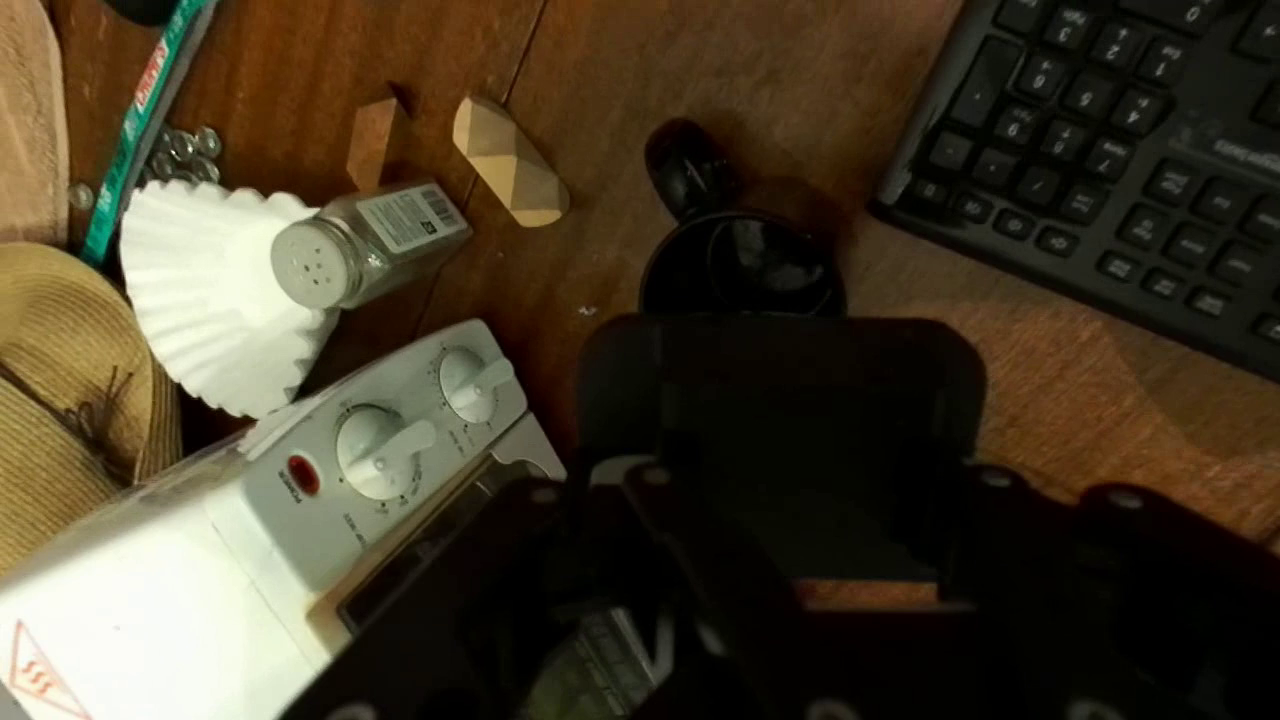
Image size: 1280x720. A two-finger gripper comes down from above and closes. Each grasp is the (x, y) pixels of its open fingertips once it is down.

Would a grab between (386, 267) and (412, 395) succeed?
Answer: No

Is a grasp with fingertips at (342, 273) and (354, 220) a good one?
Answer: No

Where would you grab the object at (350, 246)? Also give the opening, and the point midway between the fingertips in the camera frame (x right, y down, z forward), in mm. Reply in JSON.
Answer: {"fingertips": [[349, 325], [352, 173]], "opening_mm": 77, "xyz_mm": [-142, -53, 354]}

